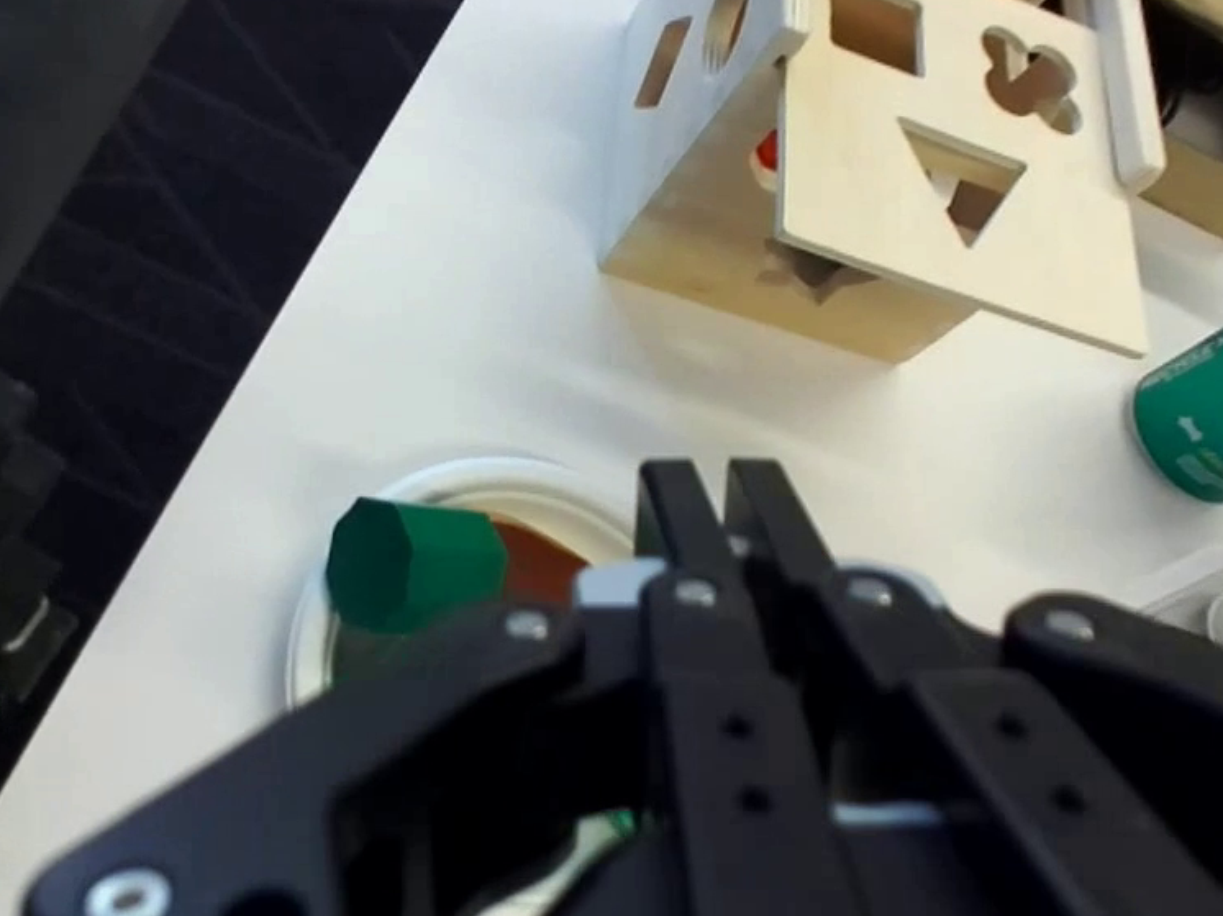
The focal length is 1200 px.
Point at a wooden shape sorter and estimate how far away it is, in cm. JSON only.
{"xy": [892, 17], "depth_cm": 41.4}
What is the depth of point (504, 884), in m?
0.118
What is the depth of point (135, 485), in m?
1.230
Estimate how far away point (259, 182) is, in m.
1.454
